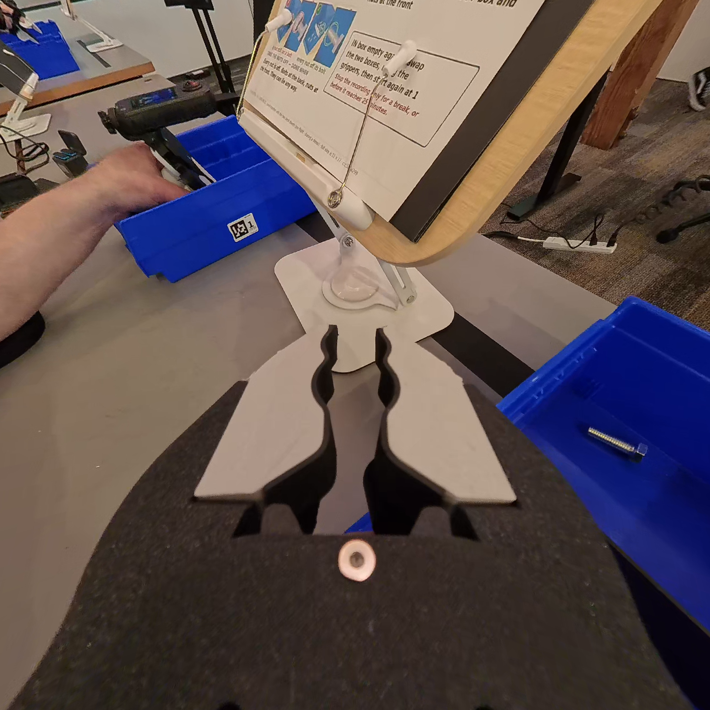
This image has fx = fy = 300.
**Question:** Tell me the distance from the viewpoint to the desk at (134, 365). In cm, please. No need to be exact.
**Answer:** 35

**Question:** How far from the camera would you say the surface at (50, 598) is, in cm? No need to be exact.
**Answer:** 23

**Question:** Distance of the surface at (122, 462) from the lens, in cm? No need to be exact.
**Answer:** 29

